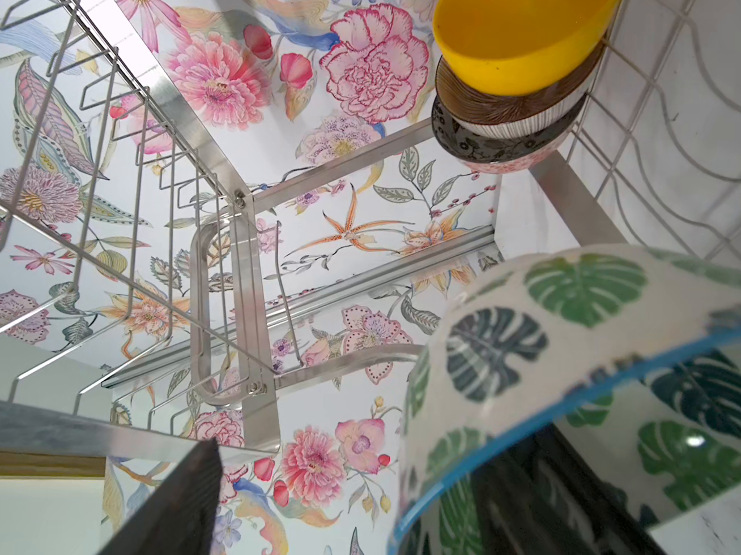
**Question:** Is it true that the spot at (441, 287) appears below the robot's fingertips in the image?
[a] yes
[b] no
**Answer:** b

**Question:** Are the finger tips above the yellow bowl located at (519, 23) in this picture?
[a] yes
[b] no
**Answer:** b

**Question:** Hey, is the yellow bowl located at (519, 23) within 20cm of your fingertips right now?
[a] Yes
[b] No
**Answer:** b

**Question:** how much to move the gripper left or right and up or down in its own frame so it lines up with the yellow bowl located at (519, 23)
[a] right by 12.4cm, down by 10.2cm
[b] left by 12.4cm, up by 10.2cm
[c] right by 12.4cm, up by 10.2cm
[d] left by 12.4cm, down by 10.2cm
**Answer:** c

